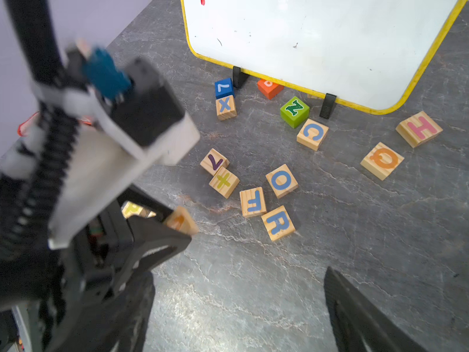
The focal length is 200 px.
Which is closer to the gripper's jaws: the blue-lettered cube seen at (x=224, y=86), or the whiteboard seen at (x=353, y=49)?

the whiteboard

Please report the distance between the lens and the block seen at (x=382, y=160). (in inches) Roughly is fine.

9in

Which way must you shift to be aligned with the block seen at (x=382, y=160): left or right?

right

